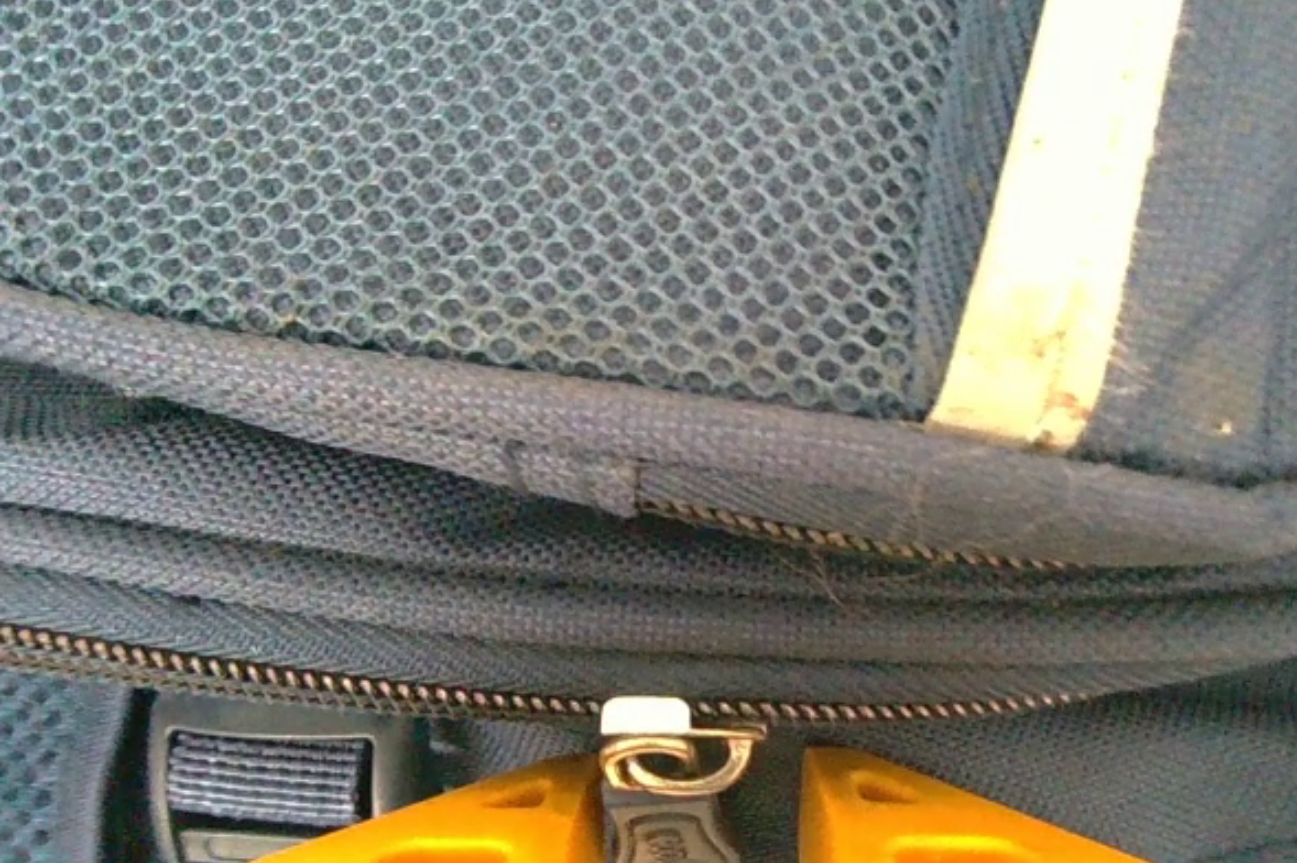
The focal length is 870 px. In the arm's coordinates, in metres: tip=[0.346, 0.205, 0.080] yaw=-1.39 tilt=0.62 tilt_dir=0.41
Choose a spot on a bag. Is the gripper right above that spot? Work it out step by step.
Bag: pixel (551, 177)
Going straight down, the gripper lands at: (705, 791)
Offset right in the image: about -0.006 m
Offset up in the image: about 0.052 m
Image right, in the arm's axes = (cos(yaw), sin(yaw)) = (cos(-1.39), sin(-1.39)) = (0.180, -0.984)
Image up, in the arm's axes = (-sin(yaw), cos(yaw)) = (0.984, 0.180)
Move = offset right * image right + offset up * image up = -0.006 * (0.180, -0.984) + 0.052 * (0.984, 0.180) = (0.050, 0.015) m
Goal = tip + move = (0.346, 0.205) + (0.050, 0.015) = (0.396, 0.220) m
Distance to move = sqrt(0.050^2 + 0.015^2) = 0.052 m
Lined up (within 0.02 m)? 0.052 >= 0.02, so no
